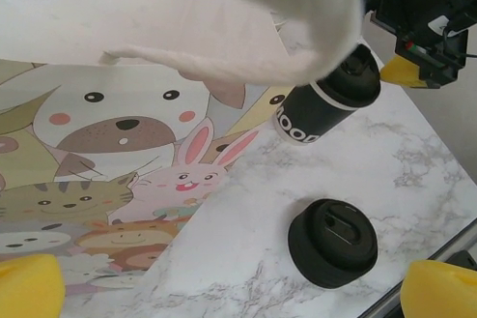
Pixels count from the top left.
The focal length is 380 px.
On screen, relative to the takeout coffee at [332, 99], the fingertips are lower.
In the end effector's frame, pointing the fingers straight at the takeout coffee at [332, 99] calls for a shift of 4.0 inches right and 2.6 inches down.
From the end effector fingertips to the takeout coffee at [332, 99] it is 13.2 inches.
